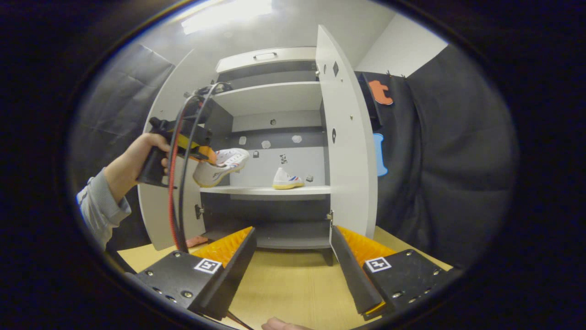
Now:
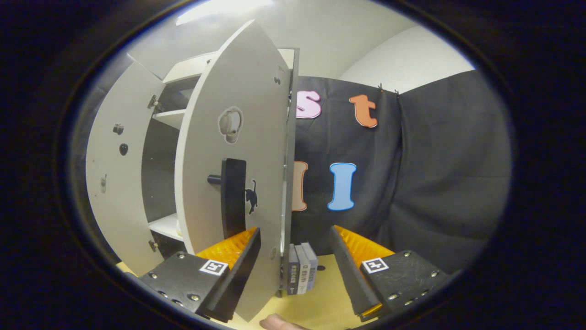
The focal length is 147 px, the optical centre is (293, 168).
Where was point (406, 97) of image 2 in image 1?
[411, 79]
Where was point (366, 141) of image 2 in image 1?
[387, 117]
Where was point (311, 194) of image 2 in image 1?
hidden
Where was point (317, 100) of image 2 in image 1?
hidden
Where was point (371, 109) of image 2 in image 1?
[384, 90]
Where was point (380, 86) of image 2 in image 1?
[388, 72]
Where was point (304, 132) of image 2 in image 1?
hidden
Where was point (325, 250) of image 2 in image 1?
hidden
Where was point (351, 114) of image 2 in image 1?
[370, 95]
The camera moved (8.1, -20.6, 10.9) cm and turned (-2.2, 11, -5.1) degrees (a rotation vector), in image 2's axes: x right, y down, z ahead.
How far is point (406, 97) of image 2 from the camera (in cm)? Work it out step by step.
Match in image 1: (411, 79)
Lens distortion: too large to triangulate
Depth by eye ≈ 74.4 cm
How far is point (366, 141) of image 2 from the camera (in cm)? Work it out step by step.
Match in image 1: (387, 117)
Lens distortion: too large to triangulate
Depth by eye ≈ 81.1 cm
